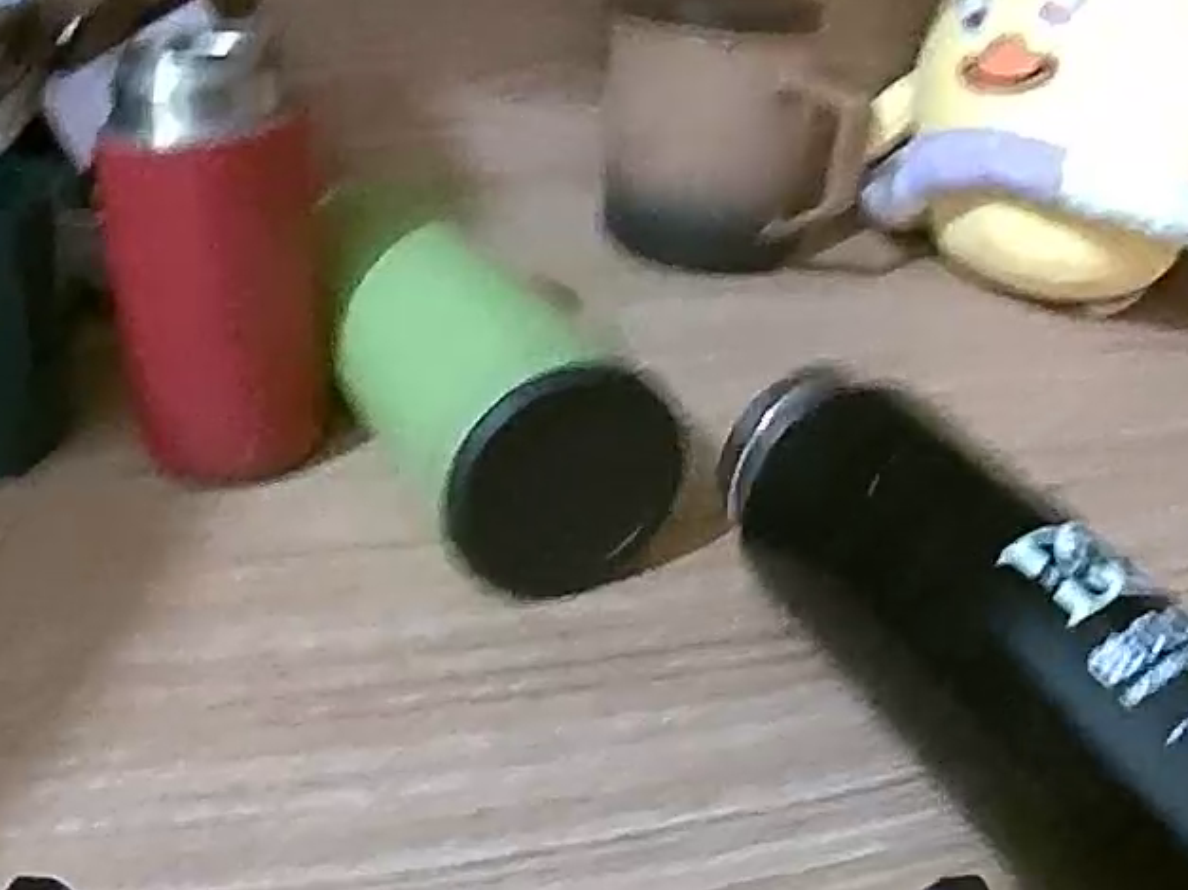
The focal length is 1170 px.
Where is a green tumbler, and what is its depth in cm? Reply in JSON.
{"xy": [548, 459], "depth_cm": 27.3}
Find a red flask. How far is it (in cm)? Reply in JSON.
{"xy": [199, 167], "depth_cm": 27.8}
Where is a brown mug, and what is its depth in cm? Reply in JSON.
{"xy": [715, 99], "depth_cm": 41.8}
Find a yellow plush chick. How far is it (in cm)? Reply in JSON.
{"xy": [1073, 89], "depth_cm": 38.6}
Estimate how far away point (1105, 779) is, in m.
0.177
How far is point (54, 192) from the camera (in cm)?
30.9
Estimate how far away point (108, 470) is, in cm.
34.8
